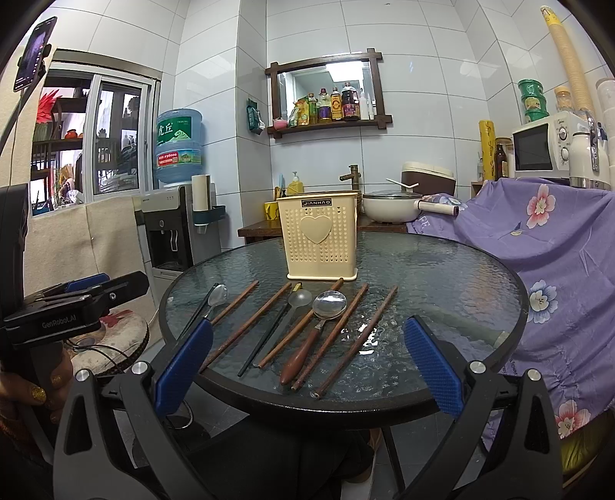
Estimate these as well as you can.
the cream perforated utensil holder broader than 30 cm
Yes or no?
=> no
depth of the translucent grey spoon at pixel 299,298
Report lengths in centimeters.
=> 35.1 cm
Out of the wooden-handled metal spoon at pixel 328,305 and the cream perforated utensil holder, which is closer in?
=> the wooden-handled metal spoon
